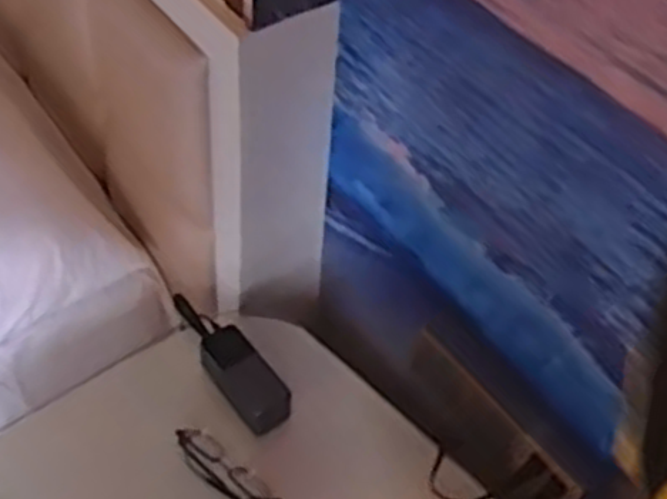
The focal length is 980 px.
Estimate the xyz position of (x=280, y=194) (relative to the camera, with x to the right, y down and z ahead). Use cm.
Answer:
(-6.4, -6.6, 117.6)

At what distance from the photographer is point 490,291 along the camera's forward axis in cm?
105.6

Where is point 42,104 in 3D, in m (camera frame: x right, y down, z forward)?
(-0.452, -0.223, 1.476)

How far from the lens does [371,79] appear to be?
3.423 feet

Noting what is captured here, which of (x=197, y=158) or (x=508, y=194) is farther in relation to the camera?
(x=197, y=158)

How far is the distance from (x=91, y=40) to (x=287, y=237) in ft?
1.339

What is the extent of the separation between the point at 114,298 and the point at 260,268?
22.5cm

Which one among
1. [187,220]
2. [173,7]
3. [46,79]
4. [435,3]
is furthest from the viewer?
[46,79]

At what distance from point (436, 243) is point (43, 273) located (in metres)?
0.518

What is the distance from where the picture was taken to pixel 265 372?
115.4 centimetres

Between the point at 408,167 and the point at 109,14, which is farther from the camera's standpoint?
the point at 109,14

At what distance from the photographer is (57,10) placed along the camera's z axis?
4.405 ft

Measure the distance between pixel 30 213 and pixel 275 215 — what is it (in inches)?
12.71

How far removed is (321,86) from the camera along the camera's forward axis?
107.8cm

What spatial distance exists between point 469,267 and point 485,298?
4.5 centimetres

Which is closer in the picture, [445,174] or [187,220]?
[445,174]

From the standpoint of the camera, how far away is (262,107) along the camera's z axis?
109.3 cm

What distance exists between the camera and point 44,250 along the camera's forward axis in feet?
4.080

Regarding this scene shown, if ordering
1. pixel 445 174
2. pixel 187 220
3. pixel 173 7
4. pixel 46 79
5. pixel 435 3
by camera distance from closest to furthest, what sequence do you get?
pixel 435 3 → pixel 445 174 → pixel 173 7 → pixel 187 220 → pixel 46 79

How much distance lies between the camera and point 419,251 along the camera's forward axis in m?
1.090

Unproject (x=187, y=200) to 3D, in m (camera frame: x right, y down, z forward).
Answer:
(-0.195, -0.066, 1.297)

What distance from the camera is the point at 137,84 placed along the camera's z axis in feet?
4.339

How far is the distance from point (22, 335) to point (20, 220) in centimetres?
15.3
